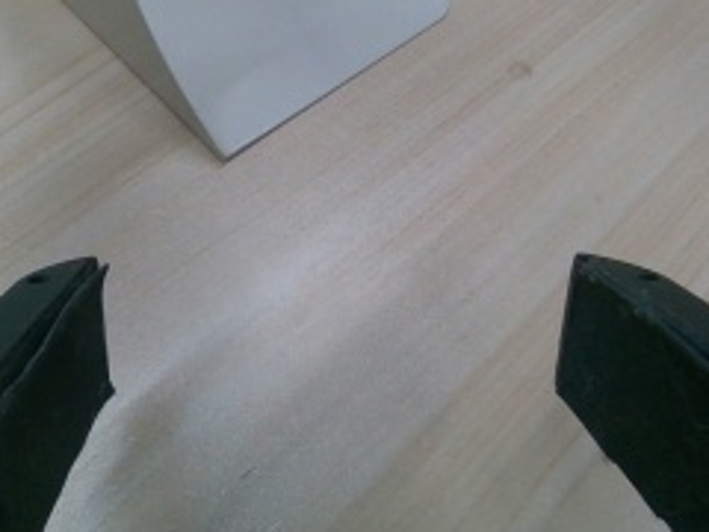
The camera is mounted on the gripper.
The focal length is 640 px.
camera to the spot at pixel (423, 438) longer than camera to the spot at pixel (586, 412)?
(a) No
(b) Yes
b
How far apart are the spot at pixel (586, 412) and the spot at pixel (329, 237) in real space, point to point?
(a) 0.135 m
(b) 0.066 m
b
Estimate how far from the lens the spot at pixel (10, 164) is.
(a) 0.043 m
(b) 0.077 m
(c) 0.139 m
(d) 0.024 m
c
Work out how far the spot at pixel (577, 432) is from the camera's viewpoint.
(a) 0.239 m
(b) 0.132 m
b
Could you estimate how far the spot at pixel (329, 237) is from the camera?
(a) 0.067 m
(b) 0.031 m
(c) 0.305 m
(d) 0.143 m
d
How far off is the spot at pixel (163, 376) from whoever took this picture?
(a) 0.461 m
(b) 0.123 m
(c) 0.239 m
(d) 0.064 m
b
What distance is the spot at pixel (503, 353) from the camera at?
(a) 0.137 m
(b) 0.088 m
a
